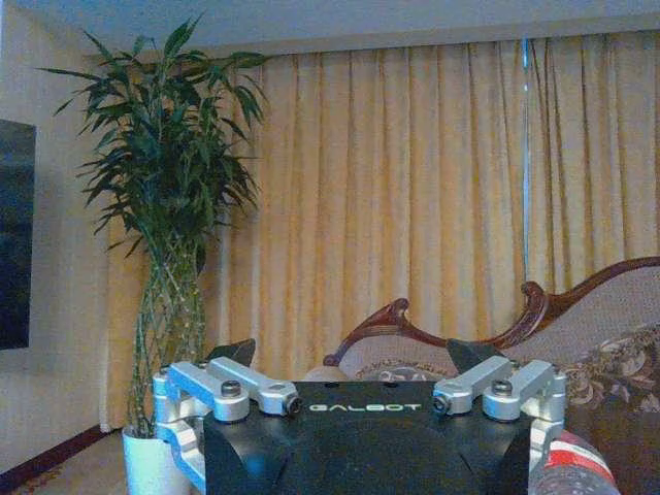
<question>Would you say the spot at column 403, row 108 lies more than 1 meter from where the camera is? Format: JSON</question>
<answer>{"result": true}</answer>
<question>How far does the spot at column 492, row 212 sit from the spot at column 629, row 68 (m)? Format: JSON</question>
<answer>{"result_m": 1.117}</answer>
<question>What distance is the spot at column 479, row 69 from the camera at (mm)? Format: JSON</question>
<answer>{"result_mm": 2339}</answer>
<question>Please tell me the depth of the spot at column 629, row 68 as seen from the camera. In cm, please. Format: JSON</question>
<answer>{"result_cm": 226.0}</answer>
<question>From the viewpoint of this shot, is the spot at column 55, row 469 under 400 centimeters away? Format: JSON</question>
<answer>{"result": true}</answer>
